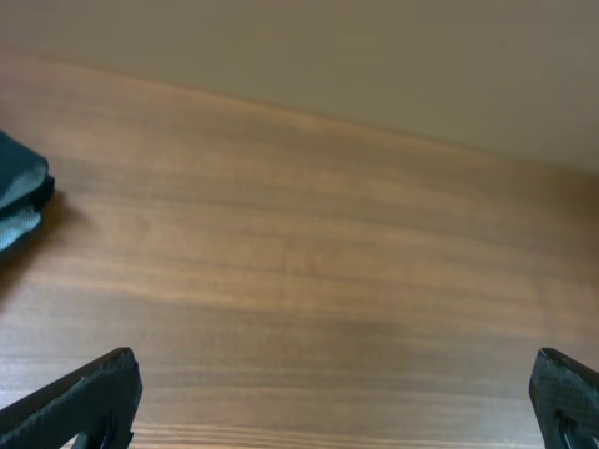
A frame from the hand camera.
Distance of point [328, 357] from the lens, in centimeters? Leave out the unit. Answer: 42.8
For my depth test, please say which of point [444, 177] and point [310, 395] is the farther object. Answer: point [444, 177]
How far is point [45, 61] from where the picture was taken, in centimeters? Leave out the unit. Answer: 63.2
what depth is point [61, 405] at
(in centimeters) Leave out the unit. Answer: 7.3
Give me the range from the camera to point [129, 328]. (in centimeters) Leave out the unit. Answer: 40.8
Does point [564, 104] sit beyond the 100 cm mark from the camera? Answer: Nope.
